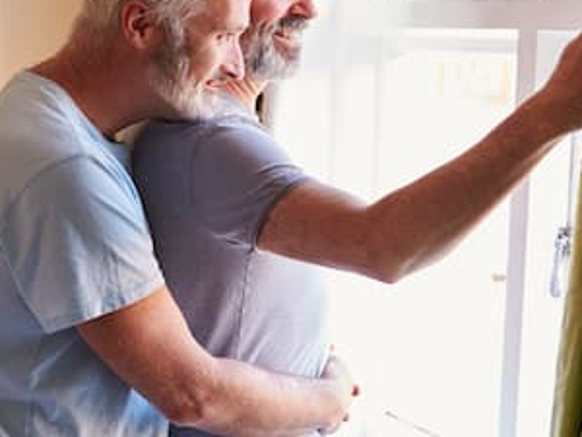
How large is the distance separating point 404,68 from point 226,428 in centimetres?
127

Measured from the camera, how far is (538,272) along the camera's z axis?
217 cm

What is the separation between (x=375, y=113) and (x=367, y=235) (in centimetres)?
132

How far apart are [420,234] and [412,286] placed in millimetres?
1239

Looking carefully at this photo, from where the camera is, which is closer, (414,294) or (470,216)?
(470,216)

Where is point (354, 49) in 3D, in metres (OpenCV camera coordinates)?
(0.13, -0.34, 2.71)

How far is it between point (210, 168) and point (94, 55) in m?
0.19

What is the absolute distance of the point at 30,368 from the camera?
1.48 metres

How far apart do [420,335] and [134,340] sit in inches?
50.0

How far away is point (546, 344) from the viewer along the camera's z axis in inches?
86.3

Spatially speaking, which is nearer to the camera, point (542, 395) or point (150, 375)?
point (150, 375)

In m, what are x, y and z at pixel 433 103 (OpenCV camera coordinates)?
(0.27, -0.22, 2.56)

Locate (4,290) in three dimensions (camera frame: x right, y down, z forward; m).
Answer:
(-0.32, 0.08, 1.47)

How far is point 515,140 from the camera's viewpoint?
4.44 ft

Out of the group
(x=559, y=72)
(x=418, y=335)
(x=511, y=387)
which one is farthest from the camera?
(x=418, y=335)

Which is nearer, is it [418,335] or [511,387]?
[511,387]

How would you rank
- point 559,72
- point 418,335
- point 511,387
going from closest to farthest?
point 559,72
point 511,387
point 418,335

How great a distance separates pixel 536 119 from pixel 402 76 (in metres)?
1.31

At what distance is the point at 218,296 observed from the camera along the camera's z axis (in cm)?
159

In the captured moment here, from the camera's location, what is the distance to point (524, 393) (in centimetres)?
218

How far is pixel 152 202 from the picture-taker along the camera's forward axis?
1.60 meters

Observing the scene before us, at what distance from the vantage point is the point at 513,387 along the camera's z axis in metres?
2.18

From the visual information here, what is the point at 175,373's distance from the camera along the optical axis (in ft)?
4.74
